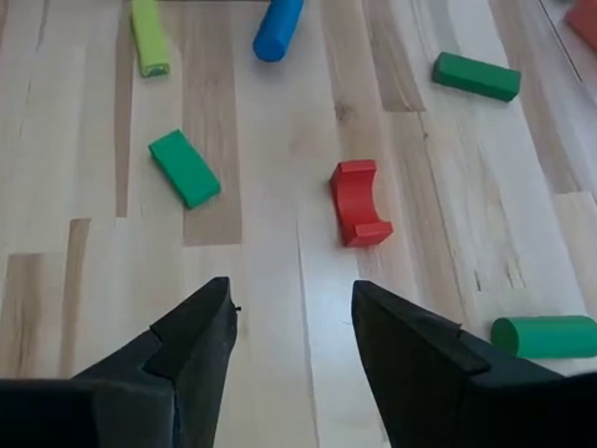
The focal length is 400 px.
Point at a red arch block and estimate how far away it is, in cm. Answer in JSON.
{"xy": [367, 230], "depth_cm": 28.9}
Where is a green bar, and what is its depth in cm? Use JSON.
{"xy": [464, 74], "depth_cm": 35.7}
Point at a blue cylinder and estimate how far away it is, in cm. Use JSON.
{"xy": [279, 24], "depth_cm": 34.8}
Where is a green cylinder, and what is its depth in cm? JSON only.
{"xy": [552, 336], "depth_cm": 27.2}
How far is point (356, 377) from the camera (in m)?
0.284
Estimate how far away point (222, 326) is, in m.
0.092
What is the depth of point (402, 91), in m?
0.365
